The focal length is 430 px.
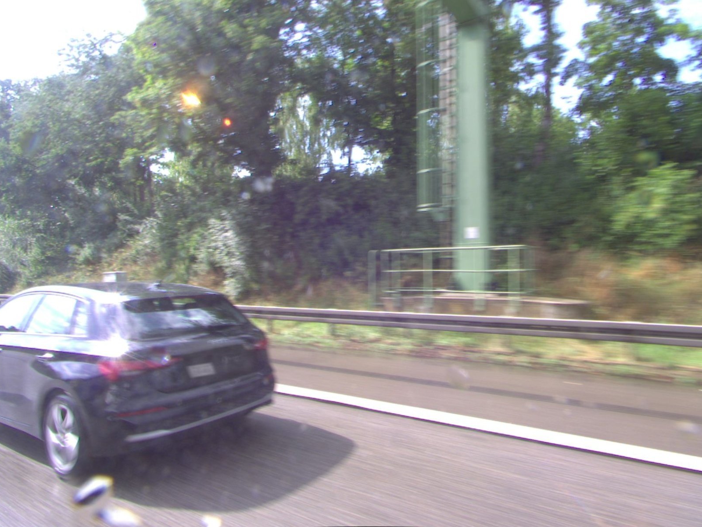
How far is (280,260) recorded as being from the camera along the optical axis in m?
15.3

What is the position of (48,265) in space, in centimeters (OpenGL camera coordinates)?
(-1882, -14, -2757)

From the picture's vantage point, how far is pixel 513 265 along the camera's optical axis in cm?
1060

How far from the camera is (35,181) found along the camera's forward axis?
29.5 metres

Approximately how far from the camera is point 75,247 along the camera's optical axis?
2701 cm

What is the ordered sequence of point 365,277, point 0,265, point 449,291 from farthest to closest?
point 0,265 → point 365,277 → point 449,291

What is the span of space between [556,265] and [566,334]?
477 centimetres

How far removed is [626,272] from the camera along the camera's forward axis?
911 cm

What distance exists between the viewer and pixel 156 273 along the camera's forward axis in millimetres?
20372

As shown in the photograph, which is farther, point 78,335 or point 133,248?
point 133,248

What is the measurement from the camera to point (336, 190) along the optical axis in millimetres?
16421

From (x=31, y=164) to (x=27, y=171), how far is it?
127cm

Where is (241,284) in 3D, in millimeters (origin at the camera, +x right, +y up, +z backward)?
(-4010, -740, -15909)

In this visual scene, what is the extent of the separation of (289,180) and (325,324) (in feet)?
34.4

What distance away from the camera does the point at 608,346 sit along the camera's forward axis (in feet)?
26.4

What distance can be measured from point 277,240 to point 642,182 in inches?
446

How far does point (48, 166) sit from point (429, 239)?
92.8 feet

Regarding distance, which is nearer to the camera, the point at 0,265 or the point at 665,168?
the point at 665,168

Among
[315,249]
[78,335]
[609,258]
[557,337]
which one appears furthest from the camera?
[315,249]

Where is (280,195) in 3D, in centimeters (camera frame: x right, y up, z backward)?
(-291, 272, -1806)

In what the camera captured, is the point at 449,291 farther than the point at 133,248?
No

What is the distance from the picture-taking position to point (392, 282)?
13.0 m

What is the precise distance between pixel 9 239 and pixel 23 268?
16.1 feet
